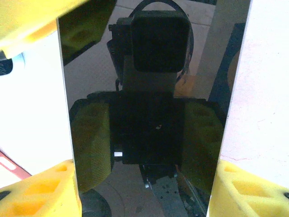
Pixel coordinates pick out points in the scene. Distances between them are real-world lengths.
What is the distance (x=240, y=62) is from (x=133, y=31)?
0.09 meters

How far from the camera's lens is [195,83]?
0.228 ft

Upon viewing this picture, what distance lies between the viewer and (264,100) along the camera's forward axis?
12.3 cm

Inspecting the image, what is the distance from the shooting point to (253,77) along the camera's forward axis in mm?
121

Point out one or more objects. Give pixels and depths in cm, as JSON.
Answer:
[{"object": "glossy black slab", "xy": [153, 113], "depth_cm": 7.5}]

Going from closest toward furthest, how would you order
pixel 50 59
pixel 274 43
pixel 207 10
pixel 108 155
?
pixel 207 10 < pixel 108 155 < pixel 274 43 < pixel 50 59

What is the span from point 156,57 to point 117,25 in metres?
0.02

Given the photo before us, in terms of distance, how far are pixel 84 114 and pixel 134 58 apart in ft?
0.10

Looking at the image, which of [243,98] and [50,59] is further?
[50,59]

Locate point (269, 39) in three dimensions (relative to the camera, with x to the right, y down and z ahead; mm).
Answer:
(81, -44, 113)

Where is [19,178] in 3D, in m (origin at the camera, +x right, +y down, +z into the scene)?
(-0.143, 0.080, 0.201)

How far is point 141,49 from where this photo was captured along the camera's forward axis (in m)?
0.07

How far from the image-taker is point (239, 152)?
136mm

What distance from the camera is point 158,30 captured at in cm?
6.3

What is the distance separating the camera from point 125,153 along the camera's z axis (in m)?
0.08

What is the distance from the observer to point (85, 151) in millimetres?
75

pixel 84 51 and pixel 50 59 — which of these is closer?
pixel 84 51
